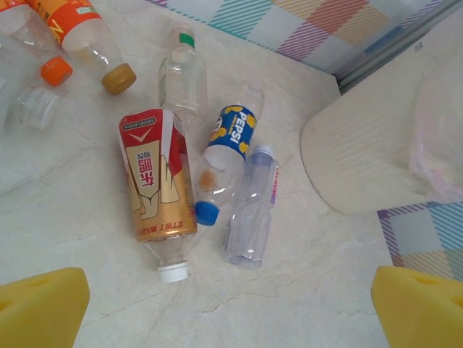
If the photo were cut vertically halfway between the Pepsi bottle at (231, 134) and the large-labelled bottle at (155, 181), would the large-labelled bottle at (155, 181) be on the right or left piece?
Left.
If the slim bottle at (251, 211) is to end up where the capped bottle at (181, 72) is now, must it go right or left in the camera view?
Left.
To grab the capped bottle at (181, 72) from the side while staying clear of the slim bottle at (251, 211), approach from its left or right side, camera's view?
Left.
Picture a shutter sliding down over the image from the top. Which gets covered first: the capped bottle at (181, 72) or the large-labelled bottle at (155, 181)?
The capped bottle.
